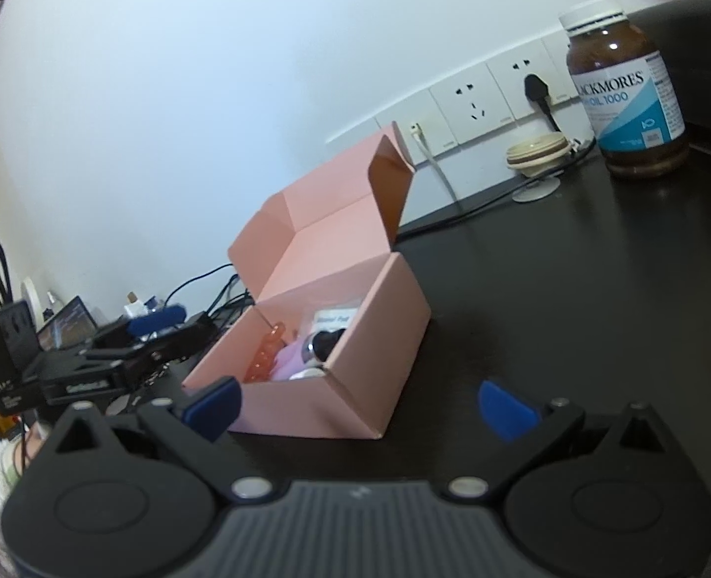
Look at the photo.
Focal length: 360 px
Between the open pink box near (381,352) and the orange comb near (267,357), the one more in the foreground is the open pink box.
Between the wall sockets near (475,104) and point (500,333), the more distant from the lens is the wall sockets near (475,104).
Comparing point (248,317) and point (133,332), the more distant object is point (248,317).
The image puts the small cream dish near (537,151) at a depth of 36 cm.
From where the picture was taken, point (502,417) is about 11 cm away.
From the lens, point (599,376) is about 14 cm away.
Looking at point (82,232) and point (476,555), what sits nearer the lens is point (476,555).
